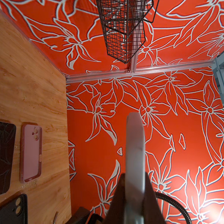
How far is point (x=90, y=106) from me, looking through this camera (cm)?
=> I'd say 78.6 cm.
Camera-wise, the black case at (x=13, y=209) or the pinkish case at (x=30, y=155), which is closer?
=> Looks like the black case.
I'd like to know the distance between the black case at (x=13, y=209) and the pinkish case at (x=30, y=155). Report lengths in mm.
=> approx 120 mm
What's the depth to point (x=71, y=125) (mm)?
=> Point (x=71, y=125) sits about 780 mm away.
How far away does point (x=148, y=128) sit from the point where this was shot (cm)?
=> Roughly 72.3 cm.
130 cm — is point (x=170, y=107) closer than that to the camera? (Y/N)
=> Y
